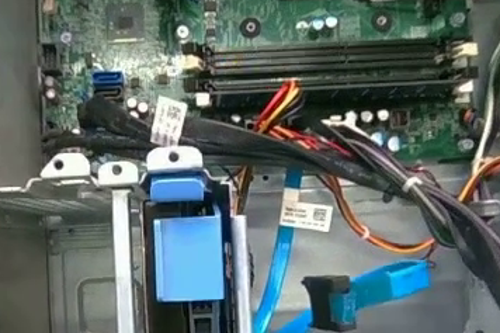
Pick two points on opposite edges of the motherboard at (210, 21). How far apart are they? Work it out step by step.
Physical size ≈ 24.3 cm
Opposite edges: (40, 21), (468, 21)
Size in the image = 468 - 40 = 428 px
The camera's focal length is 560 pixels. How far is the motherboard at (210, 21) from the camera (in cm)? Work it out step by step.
Distance = focal length * physical size / size in the image = 560 * 24.3 / 428 = 31.8 cm
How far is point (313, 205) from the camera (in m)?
0.272
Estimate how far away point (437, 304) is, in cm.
32.8
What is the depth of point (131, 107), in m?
0.313
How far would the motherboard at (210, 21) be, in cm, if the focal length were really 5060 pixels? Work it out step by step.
Distance = focal length * physical size / size in the image = 5060 * 24.3 / 428 = 287.3 cm
